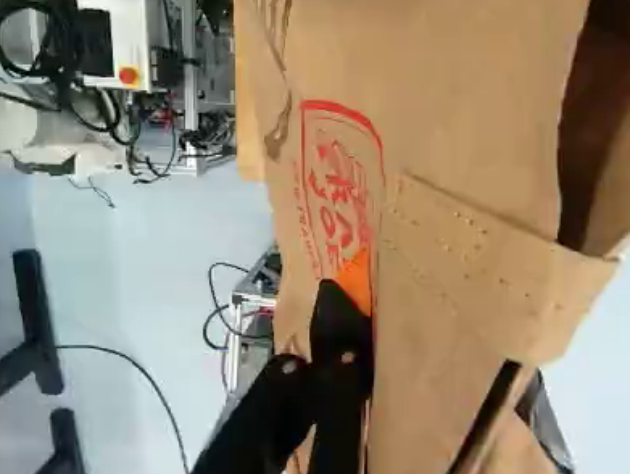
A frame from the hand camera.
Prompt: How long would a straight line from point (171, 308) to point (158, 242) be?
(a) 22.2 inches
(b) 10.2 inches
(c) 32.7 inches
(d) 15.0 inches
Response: b

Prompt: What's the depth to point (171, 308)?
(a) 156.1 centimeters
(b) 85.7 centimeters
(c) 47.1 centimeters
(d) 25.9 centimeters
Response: a

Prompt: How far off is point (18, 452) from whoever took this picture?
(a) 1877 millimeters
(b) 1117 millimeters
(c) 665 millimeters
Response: a

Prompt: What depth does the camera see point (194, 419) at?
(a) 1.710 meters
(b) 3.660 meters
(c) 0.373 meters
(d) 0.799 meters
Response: a

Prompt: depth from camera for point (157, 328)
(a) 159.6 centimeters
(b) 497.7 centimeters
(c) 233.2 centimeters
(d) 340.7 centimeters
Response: a

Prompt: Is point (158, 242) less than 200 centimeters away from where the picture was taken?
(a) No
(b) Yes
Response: b

